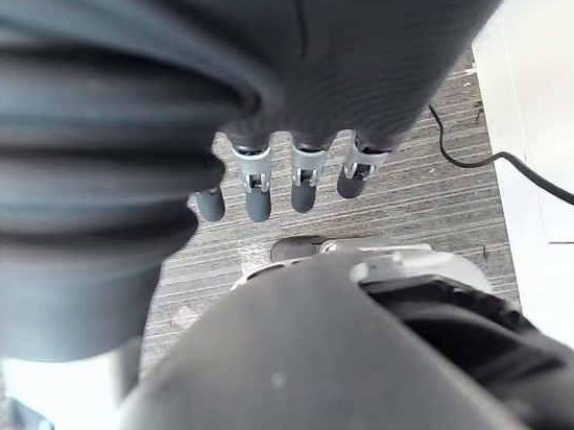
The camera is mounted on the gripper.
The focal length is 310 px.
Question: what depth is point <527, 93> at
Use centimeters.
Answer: About 57.2cm.

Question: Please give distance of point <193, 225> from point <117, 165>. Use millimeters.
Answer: Close to 22mm.

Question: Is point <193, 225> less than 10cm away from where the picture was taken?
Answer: yes

